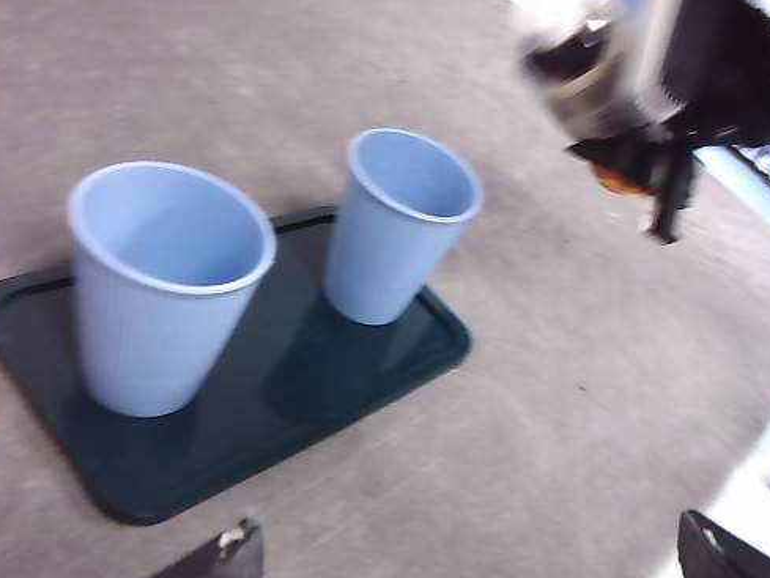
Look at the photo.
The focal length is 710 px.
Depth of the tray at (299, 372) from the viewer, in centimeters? 43.4 cm
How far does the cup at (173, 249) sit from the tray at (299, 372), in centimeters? 10.5 cm
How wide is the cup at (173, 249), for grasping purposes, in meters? 0.082 m
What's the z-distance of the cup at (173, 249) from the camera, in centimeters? 36.4 cm
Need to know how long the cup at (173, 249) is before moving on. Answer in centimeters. 12.1 cm
